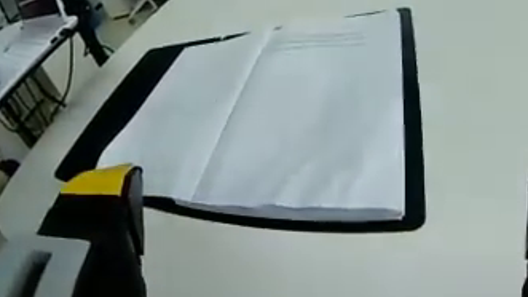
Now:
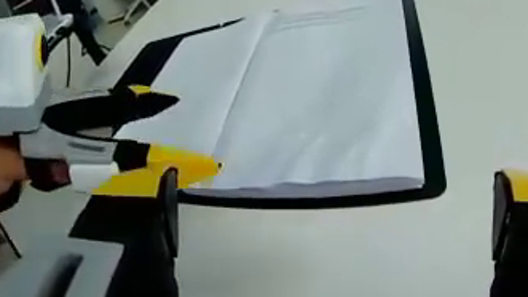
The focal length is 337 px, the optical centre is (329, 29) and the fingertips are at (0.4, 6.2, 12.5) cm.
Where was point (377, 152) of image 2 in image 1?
[361, 182]
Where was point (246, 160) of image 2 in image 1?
[236, 179]
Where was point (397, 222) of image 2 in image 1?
[380, 250]
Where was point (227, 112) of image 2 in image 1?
[222, 129]
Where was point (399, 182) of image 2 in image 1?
[381, 213]
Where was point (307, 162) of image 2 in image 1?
[294, 186]
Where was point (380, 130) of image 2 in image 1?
[366, 160]
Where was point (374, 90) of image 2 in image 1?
[364, 119]
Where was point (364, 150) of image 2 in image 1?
[349, 180]
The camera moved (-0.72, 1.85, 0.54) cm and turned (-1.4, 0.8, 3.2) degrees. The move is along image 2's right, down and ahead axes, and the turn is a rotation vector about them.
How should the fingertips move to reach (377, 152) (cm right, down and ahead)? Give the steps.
Match in image 1: (361, 182)
Lens distortion: too large to triangulate
Estimated depth ≈ 23.6 cm
Right of the camera ≈ 3.6 cm
Down from the camera ≈ 9.1 cm
Offset = (right, down, depth) − fingertips = (3.6, 9.1, 23.6) − (0.4, 6.2, 12.5) = (3.2, 2.9, 11.1) cm
Between the fingers? no
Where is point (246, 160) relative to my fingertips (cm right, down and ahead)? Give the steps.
Match in image 1: (236, 179)
Lens distortion: too large to triangulate
Estimated depth ≈ 27.0 cm
Right of the camera ≈ -7.2 cm
Down from the camera ≈ 11.3 cm
Offset = (right, down, depth) − fingertips = (-7.2, 11.3, 27.0) − (0.4, 6.2, 12.5) = (-7.6, 5.1, 14.5) cm
Between the fingers? no
